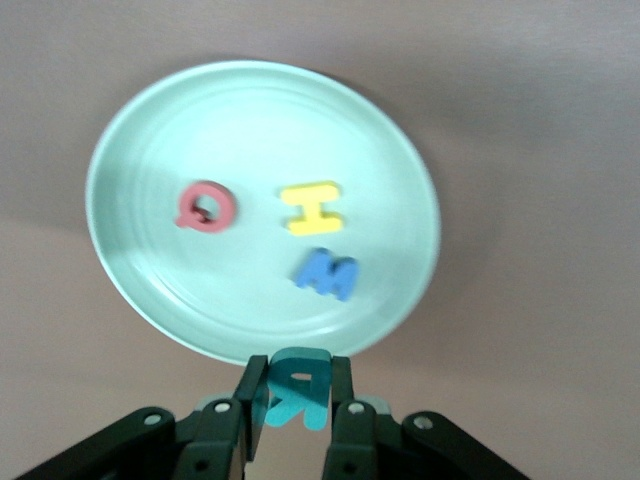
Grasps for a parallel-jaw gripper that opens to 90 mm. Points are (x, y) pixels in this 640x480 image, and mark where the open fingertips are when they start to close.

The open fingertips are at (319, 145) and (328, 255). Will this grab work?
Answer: No

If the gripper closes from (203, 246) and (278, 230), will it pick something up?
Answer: No

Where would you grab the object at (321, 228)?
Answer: [[304, 172], [319, 236]]

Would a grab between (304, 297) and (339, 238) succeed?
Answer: Yes

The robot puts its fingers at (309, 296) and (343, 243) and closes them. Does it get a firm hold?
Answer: Yes

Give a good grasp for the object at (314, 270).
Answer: [[312, 306], [346, 233]]

